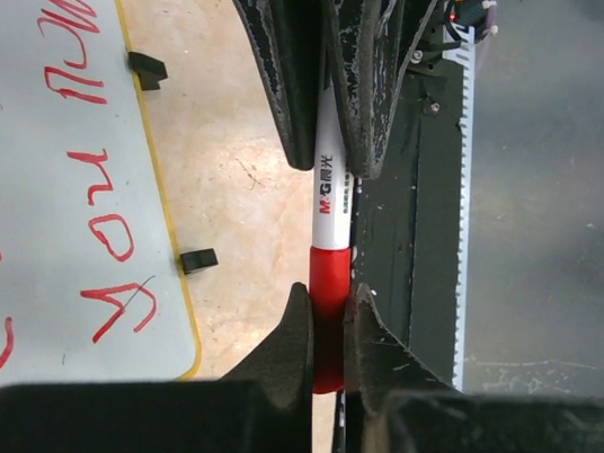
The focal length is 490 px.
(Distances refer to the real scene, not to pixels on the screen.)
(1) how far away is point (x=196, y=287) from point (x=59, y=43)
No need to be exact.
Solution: It's about 19 centimeters.
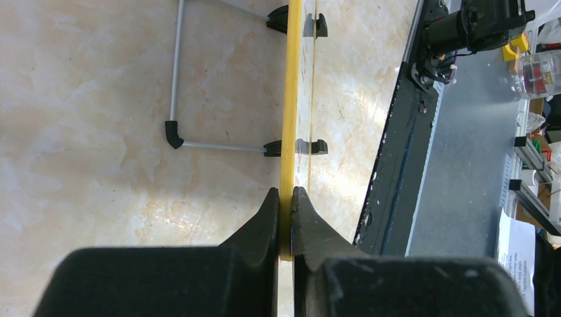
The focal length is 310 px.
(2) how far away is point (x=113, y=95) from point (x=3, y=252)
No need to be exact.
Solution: It's about 13 centimeters.
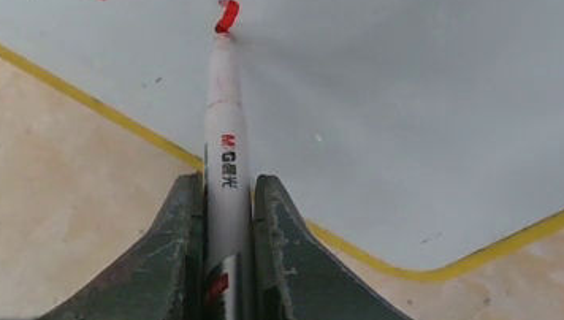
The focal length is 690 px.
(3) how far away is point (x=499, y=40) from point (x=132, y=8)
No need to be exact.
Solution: It's about 10 centimeters.
